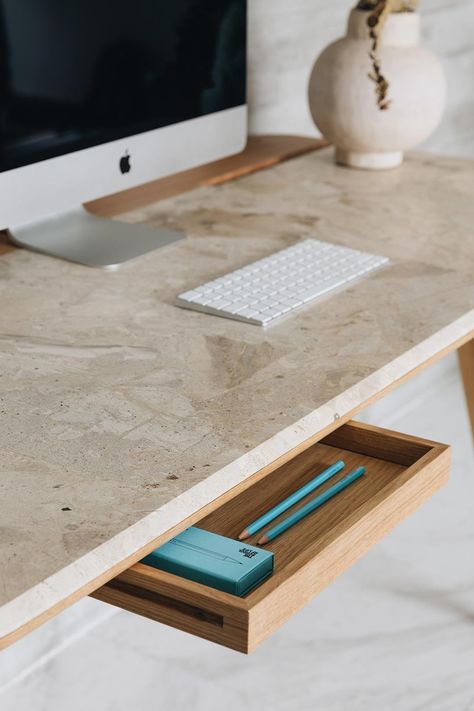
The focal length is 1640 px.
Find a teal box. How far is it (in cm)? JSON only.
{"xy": [213, 561], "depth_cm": 151.6}
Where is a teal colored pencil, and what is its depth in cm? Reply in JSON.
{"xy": [291, 500], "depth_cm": 168.8}
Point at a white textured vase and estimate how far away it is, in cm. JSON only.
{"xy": [359, 98], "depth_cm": 228.6}
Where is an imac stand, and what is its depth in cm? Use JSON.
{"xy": [91, 239], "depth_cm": 198.9}
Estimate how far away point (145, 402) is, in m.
1.572
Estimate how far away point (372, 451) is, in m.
1.798
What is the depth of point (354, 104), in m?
2.288
